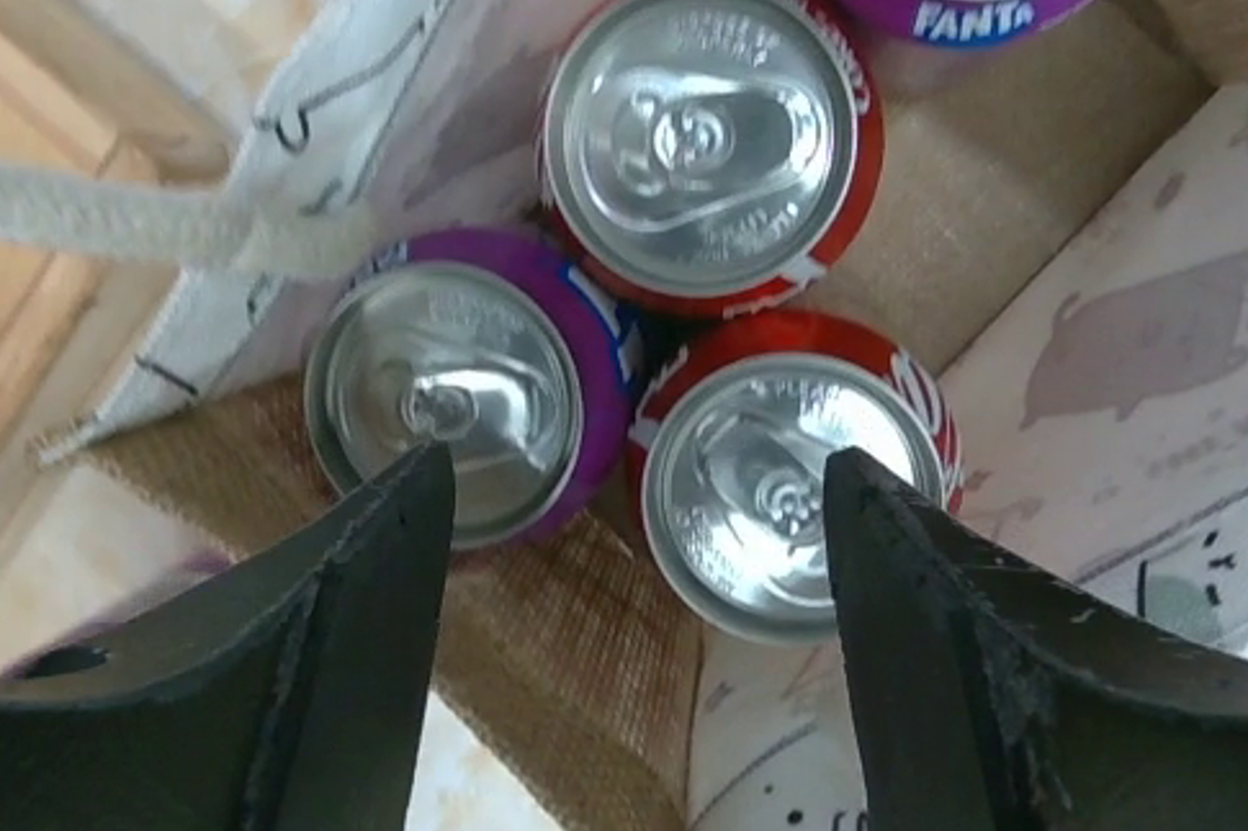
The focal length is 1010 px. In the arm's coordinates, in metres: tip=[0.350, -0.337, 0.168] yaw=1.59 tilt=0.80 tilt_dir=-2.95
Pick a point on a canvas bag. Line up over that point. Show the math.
Canvas bag: at (1238, 333)
Where the gripper would land: (674, 436)
Error right in the picture ≈ 0.102 m
Error up in the picture ≈ 0.019 m
Picture right, in the arm's axes = (cos(yaw), sin(yaw)) = (cos(1.59), sin(1.59)) = (-0.019, 1.000)
Picture up, in the arm's axes = (-sin(yaw), cos(yaw)) = (-1.000, -0.019)
Move = error right * picture right + error up * picture up = 0.102 * (-0.019, 1.000) + 0.019 * (-1.000, -0.019) = (-0.021, 0.102) m
Goal = tip + move = (0.350, -0.337) + (-0.021, 0.102) = (0.329, -0.235) m
Length of the move = sqrt((-0.021)^2 + 0.102^2) = 0.104 m
Lined up to begin with (within 0.02 m)? 0.104 >= 0.02, so no
